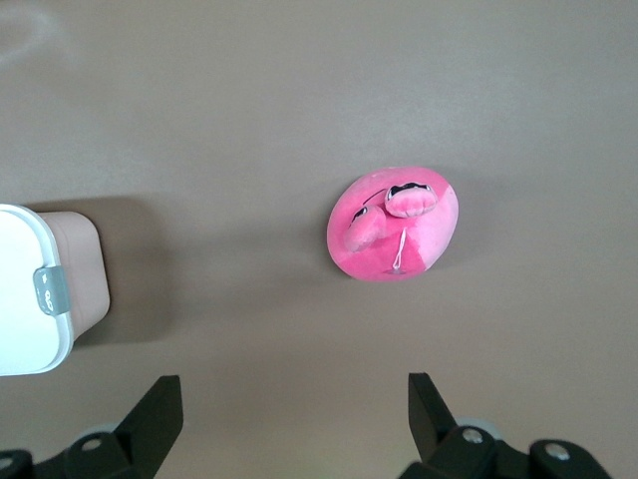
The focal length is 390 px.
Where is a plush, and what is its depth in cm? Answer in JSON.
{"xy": [393, 222], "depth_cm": 45.5}
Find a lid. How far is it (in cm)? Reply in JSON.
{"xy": [36, 329], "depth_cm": 52.5}
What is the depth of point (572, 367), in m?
0.63
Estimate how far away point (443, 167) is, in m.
0.59
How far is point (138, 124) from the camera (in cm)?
61.4
